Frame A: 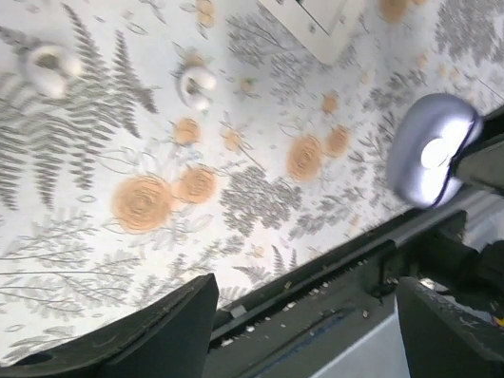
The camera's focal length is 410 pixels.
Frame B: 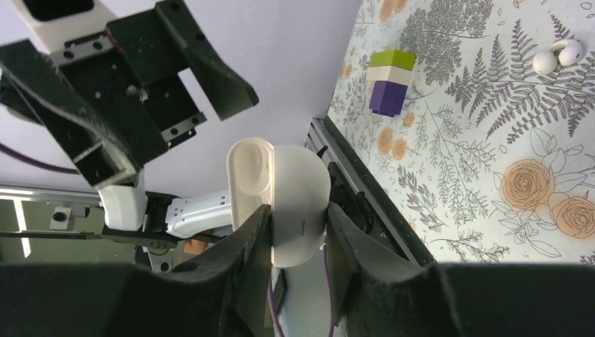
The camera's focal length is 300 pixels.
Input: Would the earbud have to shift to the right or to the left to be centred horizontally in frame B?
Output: left
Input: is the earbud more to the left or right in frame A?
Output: left
